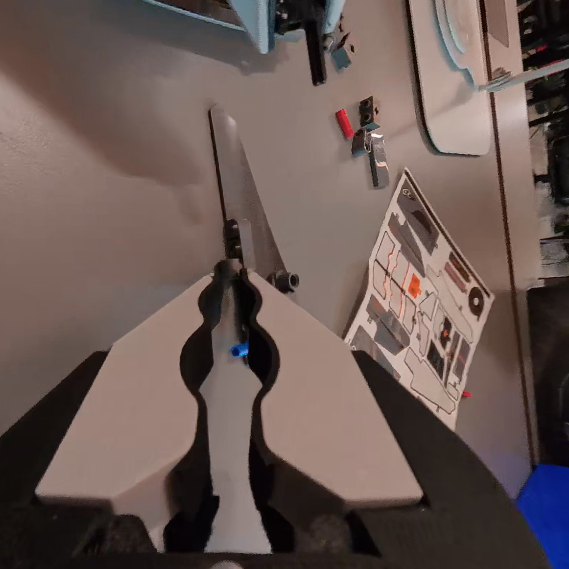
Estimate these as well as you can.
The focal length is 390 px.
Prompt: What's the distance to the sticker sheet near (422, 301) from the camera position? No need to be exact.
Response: Around 29 cm.

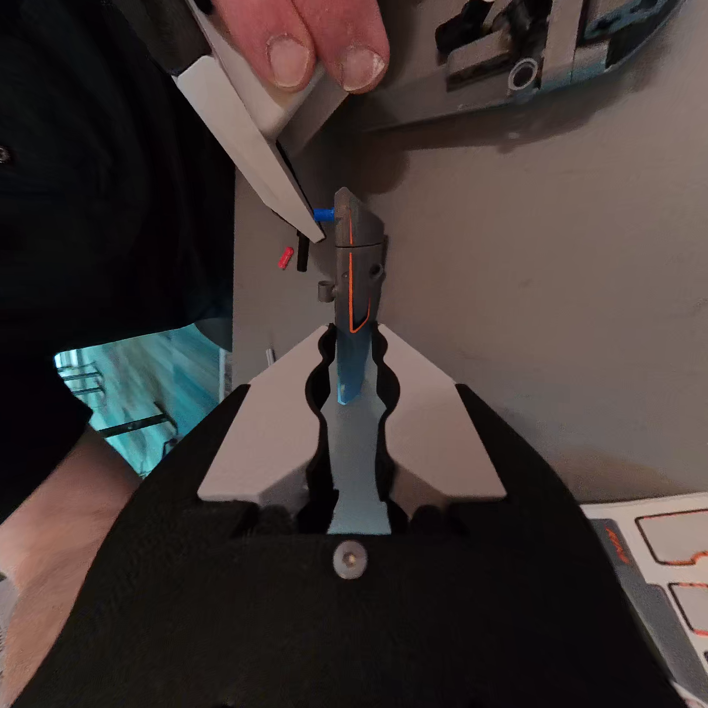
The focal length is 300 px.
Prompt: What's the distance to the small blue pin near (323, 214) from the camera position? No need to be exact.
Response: Around 13 cm.

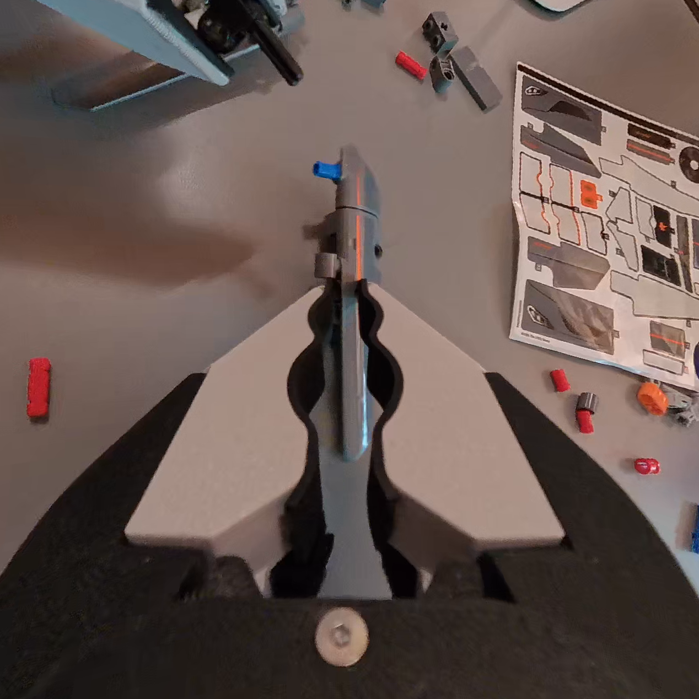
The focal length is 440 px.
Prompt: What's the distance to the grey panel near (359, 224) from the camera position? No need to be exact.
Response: Around 15 cm.

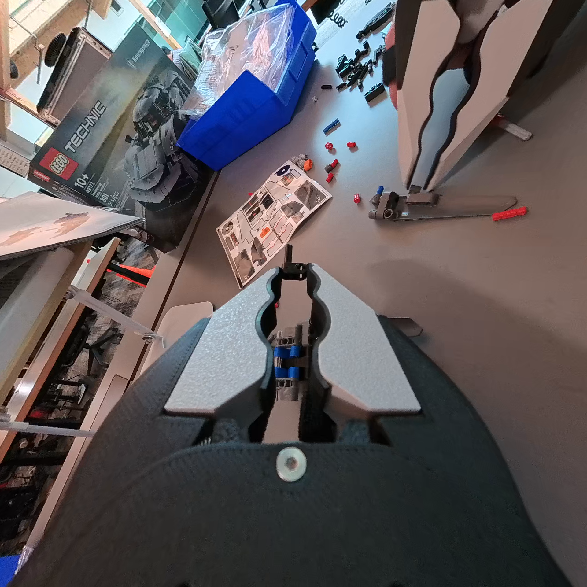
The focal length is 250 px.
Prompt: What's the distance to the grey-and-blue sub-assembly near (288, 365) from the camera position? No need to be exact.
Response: Around 20 cm.

